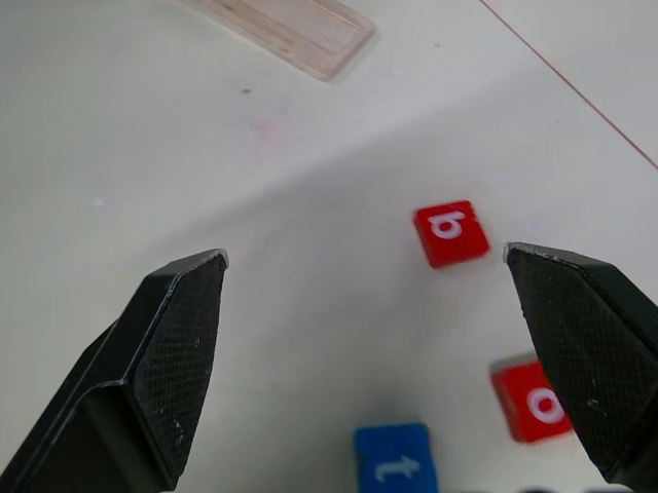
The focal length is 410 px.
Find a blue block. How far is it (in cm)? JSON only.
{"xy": [394, 454], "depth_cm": 15.7}
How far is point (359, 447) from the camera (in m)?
0.157
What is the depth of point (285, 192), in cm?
21.6
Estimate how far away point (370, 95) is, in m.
0.253
